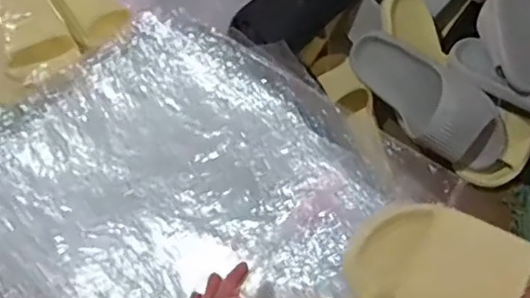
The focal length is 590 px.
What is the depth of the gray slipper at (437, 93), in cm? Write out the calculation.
Edges: (351, 50), (503, 151)
Actual size parallel to the image plane ≈ 26.2 cm
Apparent size = √((503 − 351)² + (151 − 50)²) = 182 px
Depth = focal length × actual size / apparent size = 590 × 26.2 / 182 = 84.9 cm
